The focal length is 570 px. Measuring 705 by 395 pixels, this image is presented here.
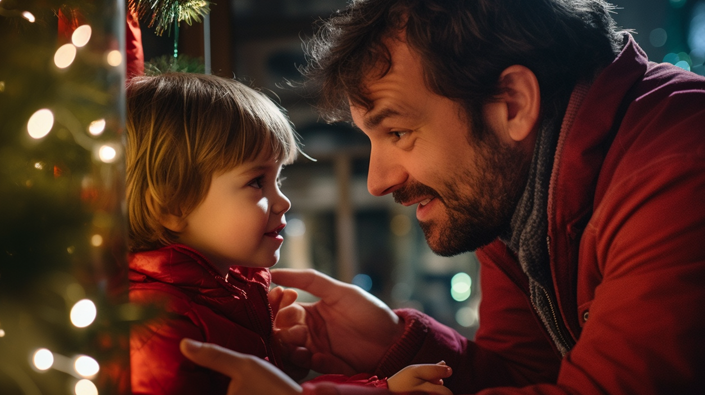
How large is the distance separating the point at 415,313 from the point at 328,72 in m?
0.54

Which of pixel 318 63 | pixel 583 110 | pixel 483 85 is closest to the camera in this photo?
pixel 583 110

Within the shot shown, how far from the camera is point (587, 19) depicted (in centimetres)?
110

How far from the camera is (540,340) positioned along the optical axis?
122cm

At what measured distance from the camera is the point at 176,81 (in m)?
1.04

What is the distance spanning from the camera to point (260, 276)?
44.6 inches

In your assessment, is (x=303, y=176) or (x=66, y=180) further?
(x=303, y=176)

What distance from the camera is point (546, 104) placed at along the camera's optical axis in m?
1.08

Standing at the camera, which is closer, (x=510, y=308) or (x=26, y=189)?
(x=26, y=189)

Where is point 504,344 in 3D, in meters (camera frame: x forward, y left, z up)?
(1.24, -0.33, -0.32)

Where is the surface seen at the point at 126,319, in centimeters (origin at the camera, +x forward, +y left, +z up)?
(59, 23, -12)

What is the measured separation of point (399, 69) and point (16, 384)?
786mm

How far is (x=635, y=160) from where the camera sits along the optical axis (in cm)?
80

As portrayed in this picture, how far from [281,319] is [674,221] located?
74 centimetres

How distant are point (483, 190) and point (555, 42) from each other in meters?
0.31

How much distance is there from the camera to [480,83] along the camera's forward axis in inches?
42.4

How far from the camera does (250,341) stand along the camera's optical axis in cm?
94

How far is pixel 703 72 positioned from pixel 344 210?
7.69 ft

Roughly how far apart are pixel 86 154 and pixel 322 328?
0.70 m

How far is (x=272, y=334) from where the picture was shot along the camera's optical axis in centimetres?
108

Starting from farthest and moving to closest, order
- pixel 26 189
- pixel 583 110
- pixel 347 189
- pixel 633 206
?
1. pixel 347 189
2. pixel 583 110
3. pixel 633 206
4. pixel 26 189

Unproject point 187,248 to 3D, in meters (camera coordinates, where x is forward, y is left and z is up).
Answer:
(0.92, 0.26, -0.08)

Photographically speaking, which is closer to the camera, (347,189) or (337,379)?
(337,379)
